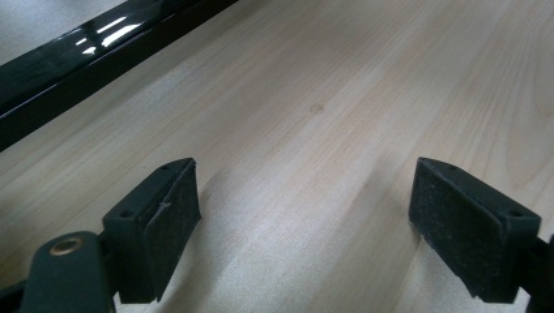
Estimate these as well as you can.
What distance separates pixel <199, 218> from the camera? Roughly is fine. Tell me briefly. From the lens, pixel <199, 218> is about 10 cm away.
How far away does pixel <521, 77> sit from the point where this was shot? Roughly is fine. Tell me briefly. Relative to the camera, pixel <521, 77> sits at a depth of 14 cm.
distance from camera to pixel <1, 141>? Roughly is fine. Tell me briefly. The camera sees pixel <1, 141> at a depth of 11 cm.
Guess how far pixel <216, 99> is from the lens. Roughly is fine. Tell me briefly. Pixel <216, 99> sits 13 cm from the camera.
